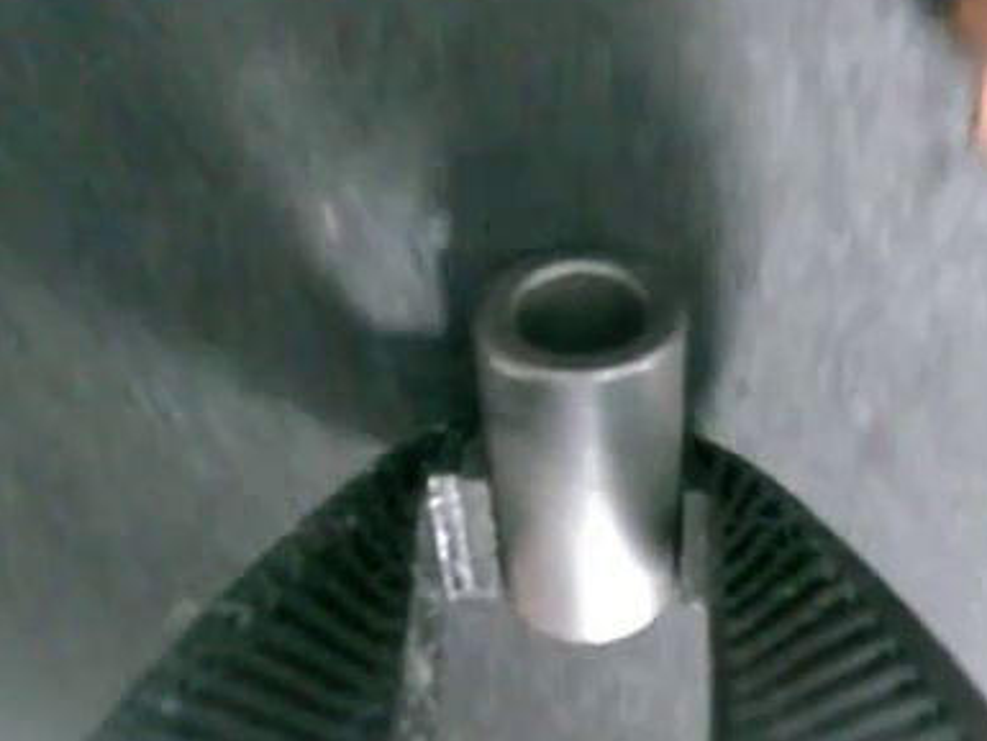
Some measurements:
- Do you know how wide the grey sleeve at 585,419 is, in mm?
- approx. 19mm
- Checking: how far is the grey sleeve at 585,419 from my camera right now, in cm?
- approx. 10.4cm
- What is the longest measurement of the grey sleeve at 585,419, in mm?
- approx. 41mm
